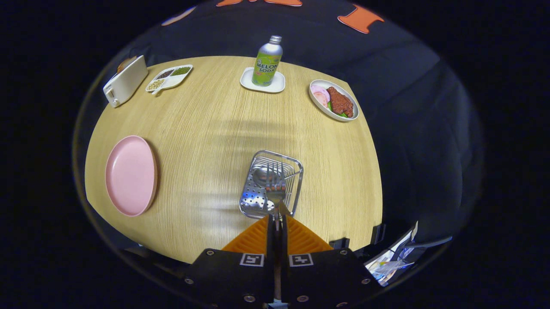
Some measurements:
| the small white coaster at (277,85) camera distance | 386 millimetres |
| camera-to-wooden table at (215,128) distance | 291 millimetres |
| Distance (the wooden table at (215,128), the green soda bottle at (267,61)) | 236 millimetres |
| depth to the green soda bottle at (267,61) | 267 millimetres |
| d(the spot at pixel (378,136), the small white coaster at (277,85)) | 632 millimetres |
| depth at the spot at pixel (194,128) | 278 millimetres |
